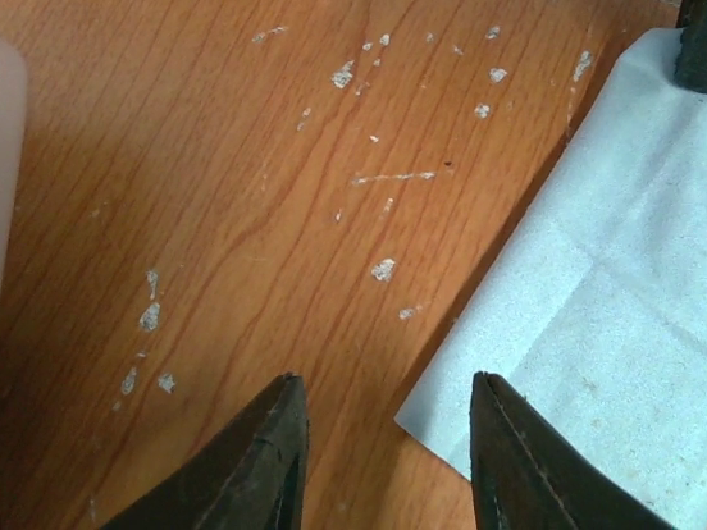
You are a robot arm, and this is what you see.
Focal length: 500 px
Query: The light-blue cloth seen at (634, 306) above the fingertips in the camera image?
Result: Yes.
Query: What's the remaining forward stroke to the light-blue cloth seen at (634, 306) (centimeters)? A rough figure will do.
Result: 3 cm from the fingertips.
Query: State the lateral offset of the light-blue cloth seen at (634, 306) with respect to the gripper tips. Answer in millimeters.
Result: It's 62 mm right.
